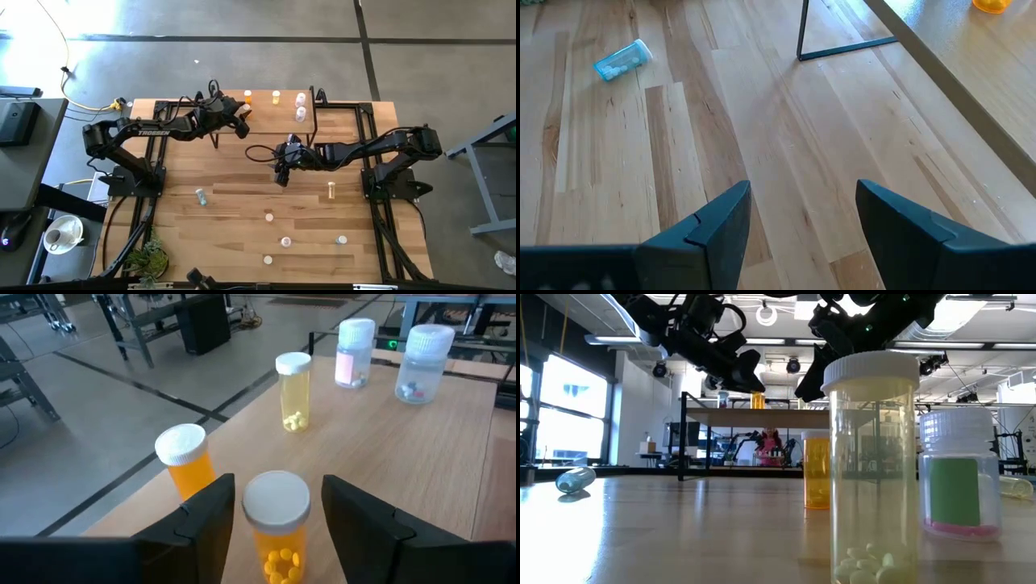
Please tell me whether the shelf leg at (x=802, y=33) or point (x=1014, y=228) is farther from the camera. Answer in JSON.
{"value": "shelf leg at (x=802, y=33)"}
Checking: how far is point (x=793, y=136) from my camera right now? Give it in meters. Answer in JSON.
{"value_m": 0.289}
Range to point (x=894, y=263)? Give it in meters. Answer in JSON.
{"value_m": 0.077}
Tell me how far it is between the shelf leg at (x=802, y=33) and point (x=900, y=163). Give it in meters. Answer in JSON.
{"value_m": 0.197}
Range to point (x=900, y=163)? Give it in meters. Answer in JSON.
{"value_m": 0.281}
Point (x=816, y=140) — depth? Give it in meters. Answer in JSON.
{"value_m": 0.288}
distance from camera to point (x=579, y=146)? Give it in meters. Answer in JSON.
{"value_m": 0.263}
